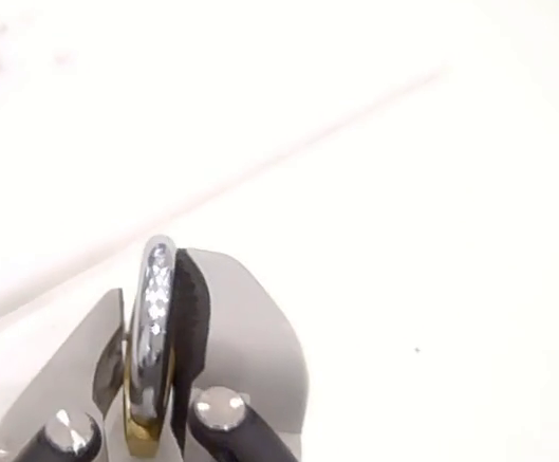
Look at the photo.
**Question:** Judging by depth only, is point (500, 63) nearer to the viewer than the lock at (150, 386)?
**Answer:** no

